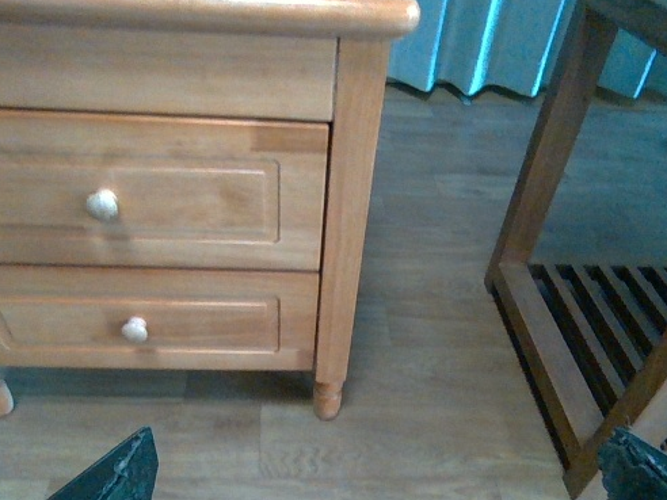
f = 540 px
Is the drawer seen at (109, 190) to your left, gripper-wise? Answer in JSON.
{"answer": true}
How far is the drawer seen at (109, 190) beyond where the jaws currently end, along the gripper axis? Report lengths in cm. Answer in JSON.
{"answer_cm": 36.4}
